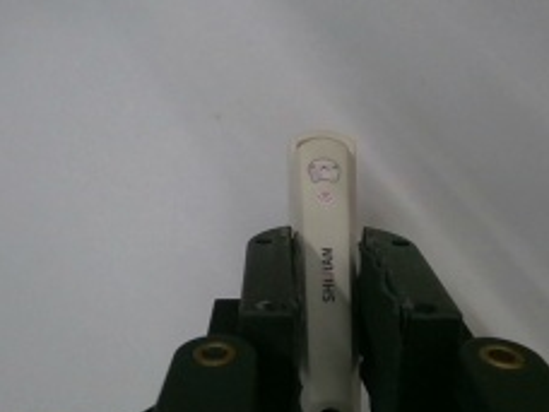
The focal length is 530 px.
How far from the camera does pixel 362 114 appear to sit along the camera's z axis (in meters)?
0.16

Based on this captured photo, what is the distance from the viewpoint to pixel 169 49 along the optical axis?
18.0cm

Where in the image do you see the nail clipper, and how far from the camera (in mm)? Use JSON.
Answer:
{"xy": [326, 292], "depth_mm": 88}

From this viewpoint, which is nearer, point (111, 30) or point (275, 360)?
point (275, 360)

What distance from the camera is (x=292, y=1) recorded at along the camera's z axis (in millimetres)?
186

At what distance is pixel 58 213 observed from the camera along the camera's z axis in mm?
155

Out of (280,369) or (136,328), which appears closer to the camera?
(280,369)

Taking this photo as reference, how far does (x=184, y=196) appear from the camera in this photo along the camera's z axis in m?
0.15

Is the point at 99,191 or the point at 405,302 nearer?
the point at 405,302

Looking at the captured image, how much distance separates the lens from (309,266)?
0.09m

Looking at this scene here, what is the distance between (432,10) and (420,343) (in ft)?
0.47

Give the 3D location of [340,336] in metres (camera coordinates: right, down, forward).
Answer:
(0.011, 0.022, 0.086)

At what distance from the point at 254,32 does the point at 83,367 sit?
0.390 feet

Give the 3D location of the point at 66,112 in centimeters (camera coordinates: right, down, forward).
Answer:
(-6.8, -3.1, 17.2)

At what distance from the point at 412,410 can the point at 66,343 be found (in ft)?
0.33

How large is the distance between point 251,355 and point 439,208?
9.5 centimetres

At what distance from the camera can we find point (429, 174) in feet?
0.49

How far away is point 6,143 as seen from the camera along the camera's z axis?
6.63 inches
